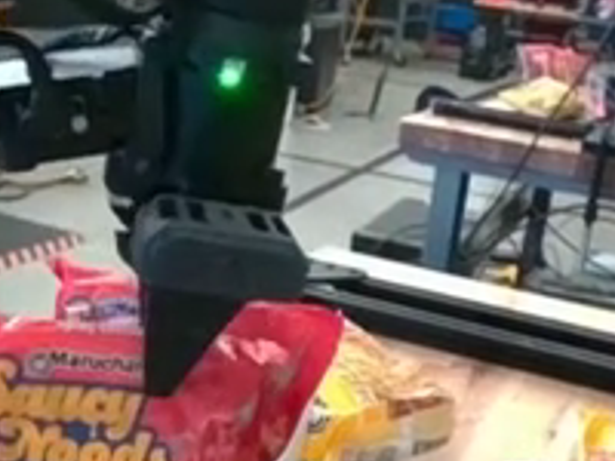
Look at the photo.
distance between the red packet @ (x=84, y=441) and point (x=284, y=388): 0.1 metres
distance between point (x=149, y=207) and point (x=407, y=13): 5.7 metres
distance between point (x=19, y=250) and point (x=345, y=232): 1.3 metres
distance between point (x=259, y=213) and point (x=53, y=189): 4.2 metres
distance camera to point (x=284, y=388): 0.4 metres
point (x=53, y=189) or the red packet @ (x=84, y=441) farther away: point (x=53, y=189)
